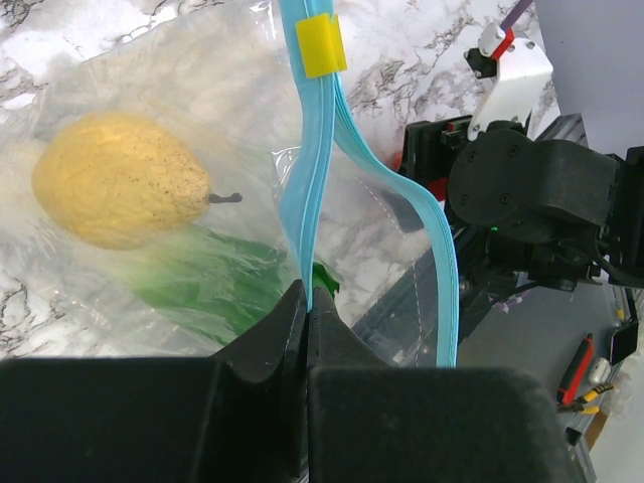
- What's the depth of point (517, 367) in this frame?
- 635 millimetres
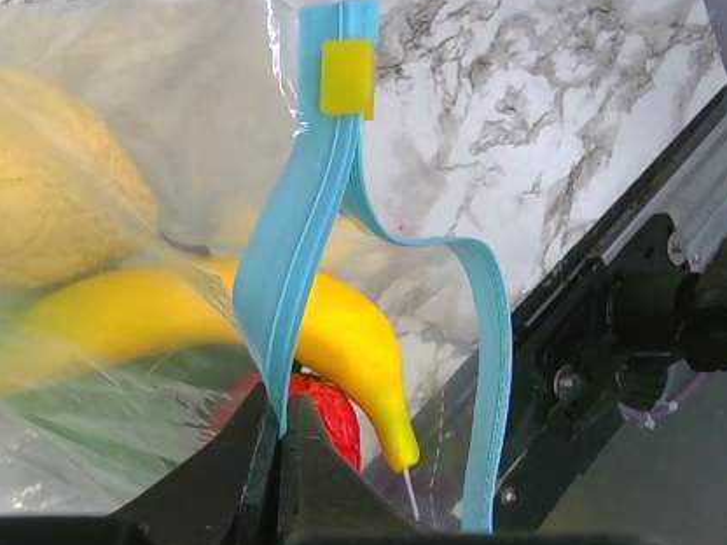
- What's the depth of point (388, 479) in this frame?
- 432 millimetres
